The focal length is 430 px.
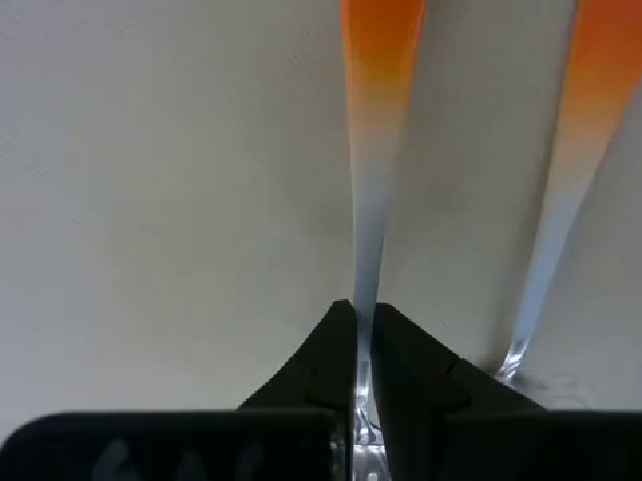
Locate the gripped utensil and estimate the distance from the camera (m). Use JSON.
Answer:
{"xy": [368, 201], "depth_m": 0.108}

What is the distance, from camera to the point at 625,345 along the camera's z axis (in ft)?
0.40

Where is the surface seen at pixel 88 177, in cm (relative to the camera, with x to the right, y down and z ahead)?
(-6.0, -1.6, 11.3)

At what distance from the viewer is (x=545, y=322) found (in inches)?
4.72

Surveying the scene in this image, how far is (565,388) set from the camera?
0.13m

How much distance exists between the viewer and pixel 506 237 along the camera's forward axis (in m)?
0.11

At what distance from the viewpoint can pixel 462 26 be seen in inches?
3.36

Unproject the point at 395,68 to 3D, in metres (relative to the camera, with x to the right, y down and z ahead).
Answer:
(0.015, -0.036, 0.090)

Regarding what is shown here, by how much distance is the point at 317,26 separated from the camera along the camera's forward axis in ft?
0.29

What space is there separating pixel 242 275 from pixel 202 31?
6.5cm

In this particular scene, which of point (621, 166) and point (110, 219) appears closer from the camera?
point (621, 166)

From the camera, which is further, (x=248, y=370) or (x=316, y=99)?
(x=248, y=370)

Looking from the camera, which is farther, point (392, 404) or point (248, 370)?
point (248, 370)

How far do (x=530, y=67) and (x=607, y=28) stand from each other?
0.01 m

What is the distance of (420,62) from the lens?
0.09m

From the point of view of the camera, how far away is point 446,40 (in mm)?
87

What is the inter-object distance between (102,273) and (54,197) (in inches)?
1.05
